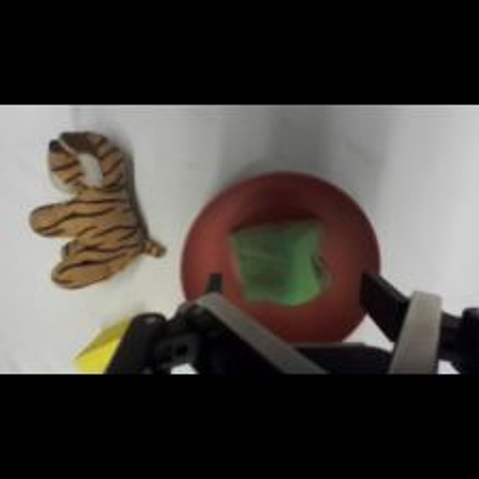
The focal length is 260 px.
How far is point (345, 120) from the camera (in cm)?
25.3
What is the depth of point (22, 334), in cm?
30.1
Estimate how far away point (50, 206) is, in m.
0.217
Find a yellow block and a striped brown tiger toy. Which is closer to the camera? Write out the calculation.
Yellow block: pixel (95, 360), depth: about 24.9 cm
Striped brown tiger toy: pixel (101, 221), depth: about 22.1 cm
Comparison: 22.1 < 24.9
Closer: striped brown tiger toy
